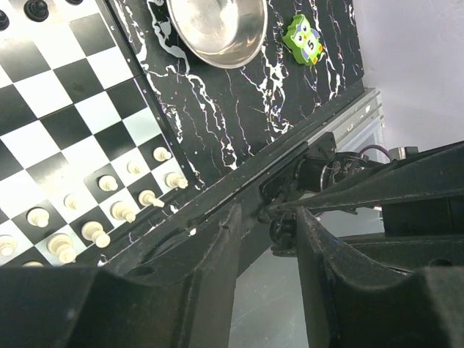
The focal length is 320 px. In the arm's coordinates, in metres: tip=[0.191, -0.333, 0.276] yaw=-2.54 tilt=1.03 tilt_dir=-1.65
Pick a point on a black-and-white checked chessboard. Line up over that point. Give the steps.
Black-and-white checked chessboard: pixel (62, 120)
Where the gripper would land: (94, 166)
Gap right in the picture ≈ -0.024 m
Gap up in the picture ≈ 0.044 m
Picture right, in the arm's axes = (cos(yaw), sin(yaw)) = (cos(-2.54), sin(-2.54)) = (-0.824, -0.566)
Picture up, in the arm's axes = (-sin(yaw), cos(yaw)) = (0.566, -0.824)
Move = gap right × picture right + gap up × picture up = -0.024 × (-0.824, -0.566) + 0.044 × (0.566, -0.824) = (0.045, -0.023) m
Target = tip + move = (0.191, -0.333) + (0.045, -0.023) = (0.236, -0.356) m
Length of the move = √(0.045² + (-0.023)²) = 0.051 m
Lined up before the move (within 0.02 m)? 0.051 ≥ 0.02, so no
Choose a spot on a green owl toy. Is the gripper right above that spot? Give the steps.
Green owl toy: pixel (301, 38)
Where the gripper would land: (94, 166)
Gap right in the picture ≈ 0.300 m
Gap up in the picture ≈ 0.175 m
Picture right, in the arm's axes = (cos(yaw), sin(yaw)) = (cos(-2.54), sin(-2.54)) = (-0.824, -0.566)
Picture up, in the arm's axes = (-sin(yaw), cos(yaw)) = (0.566, -0.824)
Move = gap right × picture right + gap up × picture up = 0.300 × (-0.824, -0.566) + 0.175 × (0.566, -0.824) = (-0.148, -0.314) m
Target = tip + move = (0.191, -0.333) + (-0.148, -0.314) = (0.043, -0.647) m
Length of the move = √((-0.148)² + (-0.314)²) = 0.347 m
Lined up (within 0.02 m)? 0.347 ≥ 0.02, so no
